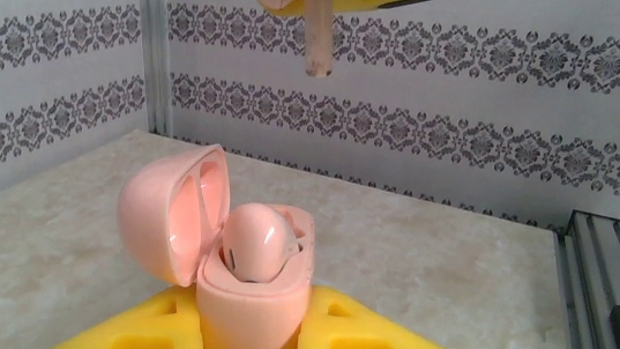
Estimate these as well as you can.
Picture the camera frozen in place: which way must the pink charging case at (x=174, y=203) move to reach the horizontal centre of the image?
right
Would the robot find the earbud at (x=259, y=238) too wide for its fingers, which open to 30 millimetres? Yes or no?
no
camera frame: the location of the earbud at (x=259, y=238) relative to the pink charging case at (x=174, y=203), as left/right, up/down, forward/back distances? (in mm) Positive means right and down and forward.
[15, 5, -4]
